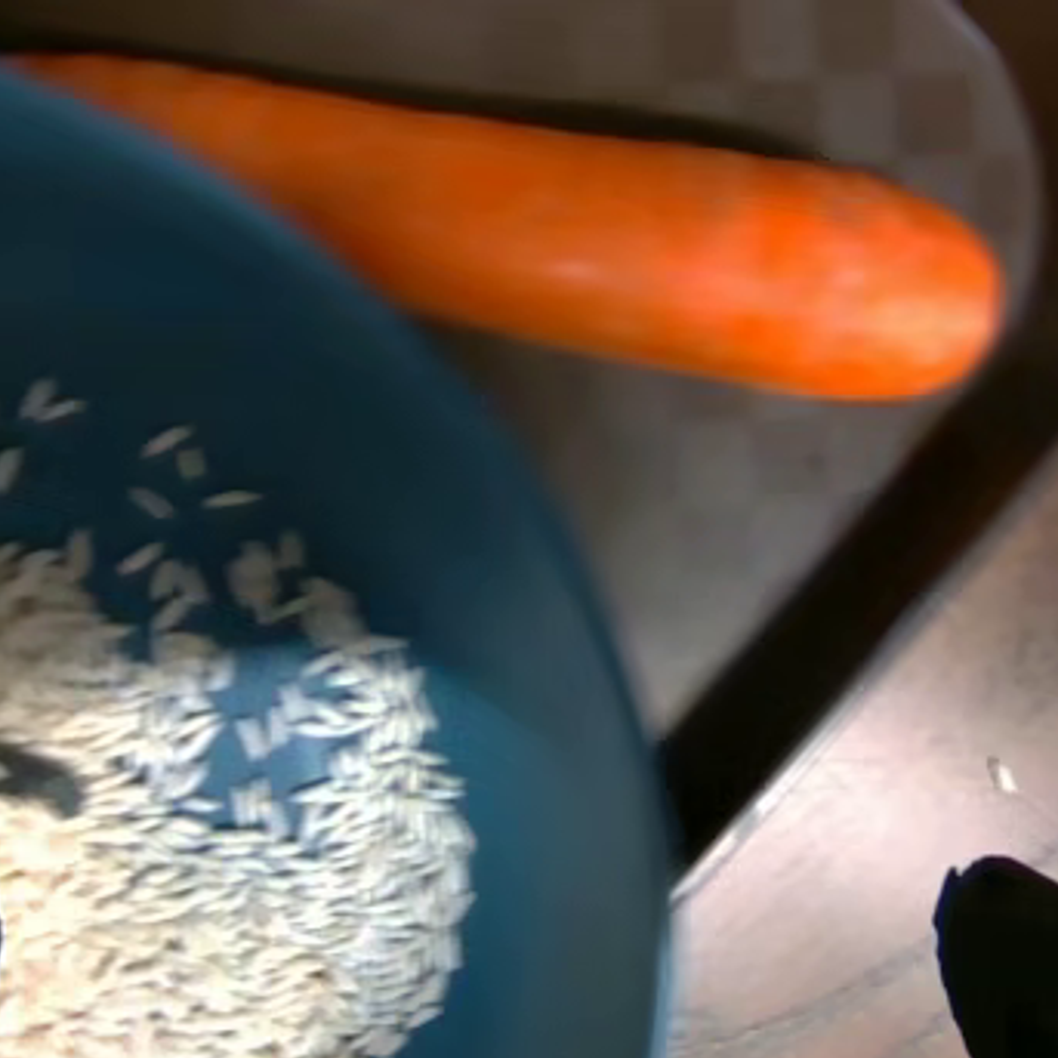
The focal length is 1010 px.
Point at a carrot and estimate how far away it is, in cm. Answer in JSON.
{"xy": [698, 260], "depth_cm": 12.8}
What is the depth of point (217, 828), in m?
0.15
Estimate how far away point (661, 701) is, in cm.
16.0
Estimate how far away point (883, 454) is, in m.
0.16
